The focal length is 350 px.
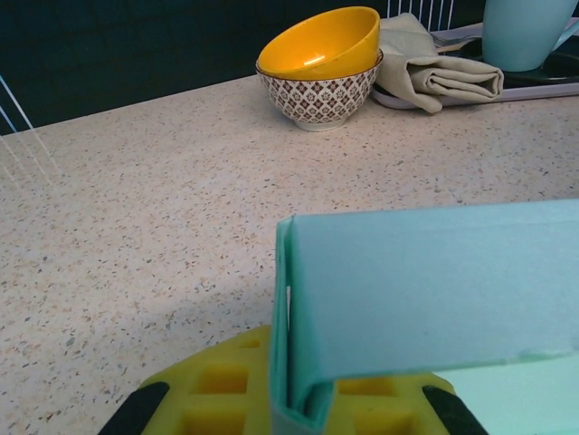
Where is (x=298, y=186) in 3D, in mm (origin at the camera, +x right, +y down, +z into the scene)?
(7, -24, 277)

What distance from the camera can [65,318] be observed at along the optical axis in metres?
0.204

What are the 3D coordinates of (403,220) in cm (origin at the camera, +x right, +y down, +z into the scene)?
(2.3, 0.1, 7.2)

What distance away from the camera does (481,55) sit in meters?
0.397

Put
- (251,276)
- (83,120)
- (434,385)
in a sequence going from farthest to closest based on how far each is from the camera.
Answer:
(83,120) > (251,276) > (434,385)

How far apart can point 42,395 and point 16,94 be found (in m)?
0.386

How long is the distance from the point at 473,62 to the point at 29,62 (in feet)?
1.525

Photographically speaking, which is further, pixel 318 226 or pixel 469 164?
pixel 469 164

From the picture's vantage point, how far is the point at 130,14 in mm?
403

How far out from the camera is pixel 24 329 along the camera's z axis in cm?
20.1

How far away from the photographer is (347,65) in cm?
27.6

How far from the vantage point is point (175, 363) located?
17.5 cm

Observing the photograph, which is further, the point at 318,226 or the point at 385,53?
the point at 385,53

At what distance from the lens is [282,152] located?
1.045 feet

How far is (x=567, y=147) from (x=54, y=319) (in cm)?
38.3

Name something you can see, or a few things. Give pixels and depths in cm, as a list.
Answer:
- upright folded wall (425, 290): 5.9 cm

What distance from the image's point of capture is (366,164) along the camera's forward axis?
28.9 centimetres

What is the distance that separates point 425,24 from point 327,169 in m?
0.395
